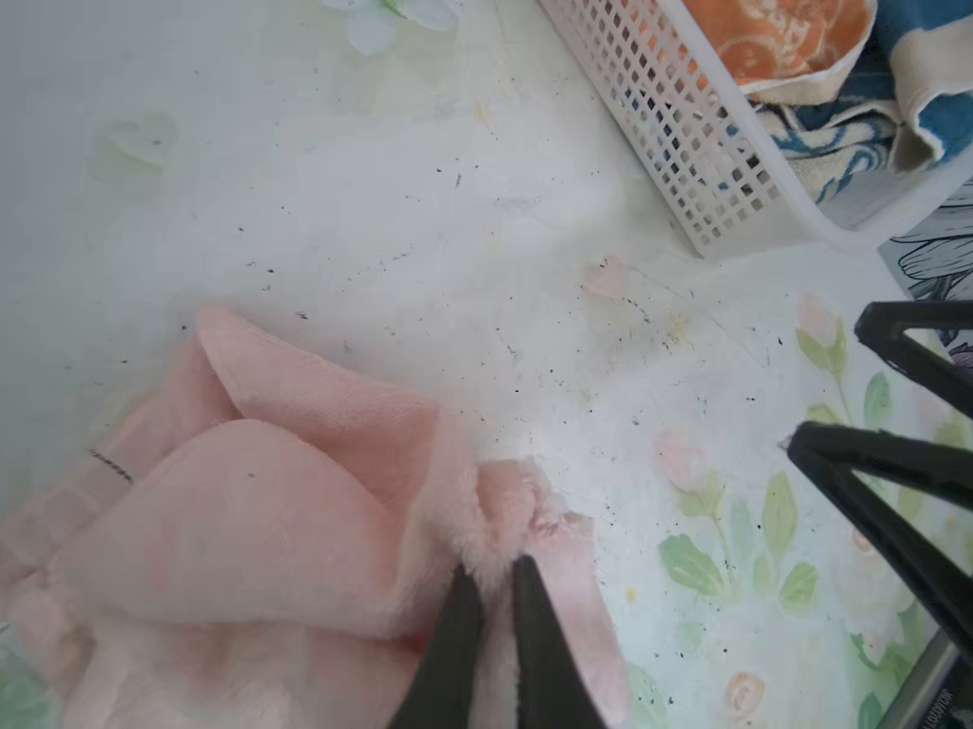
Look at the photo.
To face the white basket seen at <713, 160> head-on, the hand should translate 14.1 cm right and 7.2 cm up.
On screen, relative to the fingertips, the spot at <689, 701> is lower.
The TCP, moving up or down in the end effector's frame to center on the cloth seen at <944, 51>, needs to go 13.0 cm up.
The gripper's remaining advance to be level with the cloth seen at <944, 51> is 24.9 cm.
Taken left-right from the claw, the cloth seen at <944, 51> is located 29.0 cm right.
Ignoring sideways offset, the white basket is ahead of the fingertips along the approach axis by 22.1 cm.
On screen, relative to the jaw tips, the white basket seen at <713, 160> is higher.
